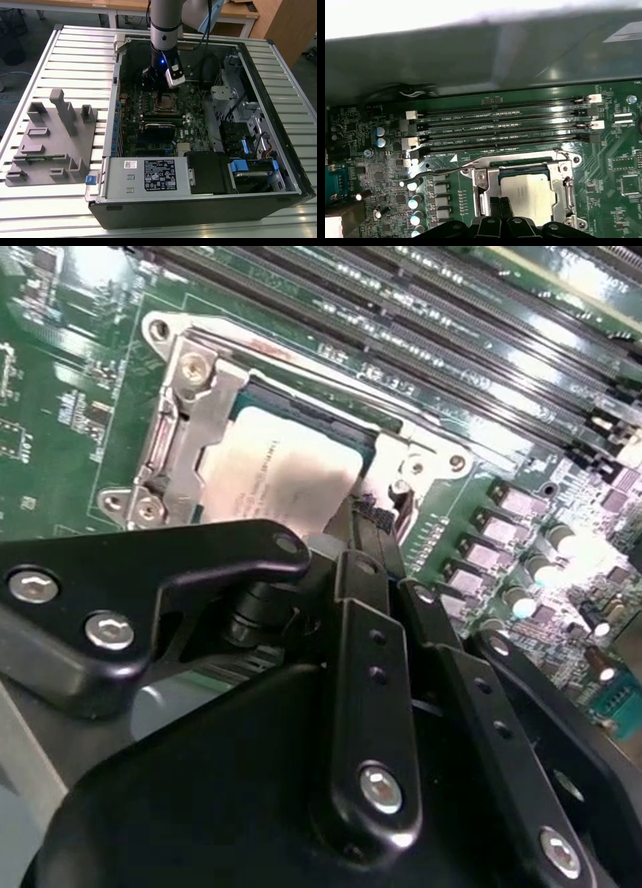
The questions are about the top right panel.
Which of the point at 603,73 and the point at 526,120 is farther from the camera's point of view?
the point at 526,120

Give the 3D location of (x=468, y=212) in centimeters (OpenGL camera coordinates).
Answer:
(-1.3, -7.9, -17.5)

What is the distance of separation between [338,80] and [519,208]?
154 millimetres

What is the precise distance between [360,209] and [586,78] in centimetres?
21.4

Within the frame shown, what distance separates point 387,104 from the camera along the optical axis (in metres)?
0.176

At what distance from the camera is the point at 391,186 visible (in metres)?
0.175

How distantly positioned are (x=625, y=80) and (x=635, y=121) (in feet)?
0.120

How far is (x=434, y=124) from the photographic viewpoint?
173mm

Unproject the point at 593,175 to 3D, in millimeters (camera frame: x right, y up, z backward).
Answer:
(94, -48, -176)

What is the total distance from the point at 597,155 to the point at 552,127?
0.046 m

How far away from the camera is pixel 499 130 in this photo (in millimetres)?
174

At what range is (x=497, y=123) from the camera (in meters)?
0.174

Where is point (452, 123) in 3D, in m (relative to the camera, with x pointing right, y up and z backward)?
(-0.027, -0.004, -0.174)

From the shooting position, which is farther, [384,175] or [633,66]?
[384,175]

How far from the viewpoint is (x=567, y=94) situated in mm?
174

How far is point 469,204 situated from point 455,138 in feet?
0.189

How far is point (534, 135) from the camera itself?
17.4cm

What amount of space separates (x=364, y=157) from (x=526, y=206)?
5.62 inches

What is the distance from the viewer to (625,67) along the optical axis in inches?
5.24

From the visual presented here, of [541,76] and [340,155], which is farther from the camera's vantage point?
[340,155]

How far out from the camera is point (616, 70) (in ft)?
0.460
